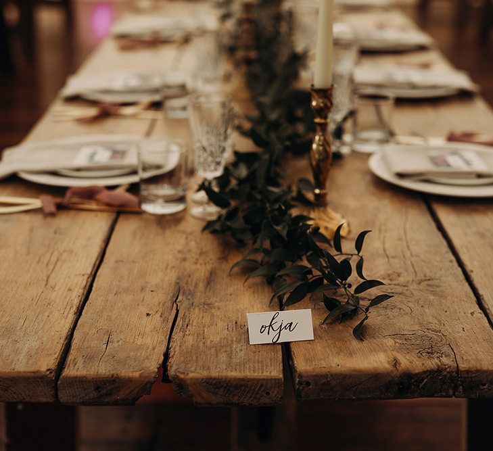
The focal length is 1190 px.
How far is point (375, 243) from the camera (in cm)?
180.7
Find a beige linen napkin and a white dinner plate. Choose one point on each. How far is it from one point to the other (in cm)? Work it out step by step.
Beige linen napkin: at (412, 78), depth ≈ 262.7 cm
White dinner plate: at (75, 180), depth ≈ 199.2 cm
Difference in the image plane ≈ 69.8 cm
Depth difference = 262.7 - 199.2 = 63.5 cm
Total distance = √(difference in the image plane² + depth difference²) = √(69.8² + 63.5²) = 94.4 cm
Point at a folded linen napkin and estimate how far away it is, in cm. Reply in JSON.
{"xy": [126, 86], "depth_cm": 253.9}
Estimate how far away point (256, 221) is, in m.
1.788
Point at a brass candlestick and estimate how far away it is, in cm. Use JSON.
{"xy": [323, 163], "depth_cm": 176.8}
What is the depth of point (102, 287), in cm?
168.2
